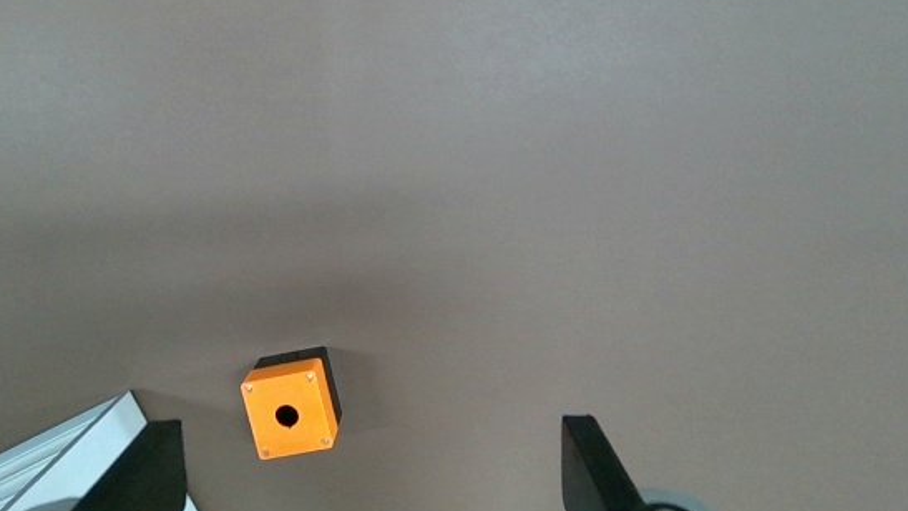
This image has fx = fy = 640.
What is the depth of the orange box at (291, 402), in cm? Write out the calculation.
True span ≈ 9.7 cm
Opposite edges: (282, 354), (301, 453)
Span in pixels = √((301 - 282)² + (453 - 354)²) = 101 px
Depth = focal length × true span / span in pixels = 640 × 9.7 / 101 = 61.5 cm
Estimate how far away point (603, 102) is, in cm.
60.3
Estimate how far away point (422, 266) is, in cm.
63.4
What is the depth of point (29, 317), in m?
0.661
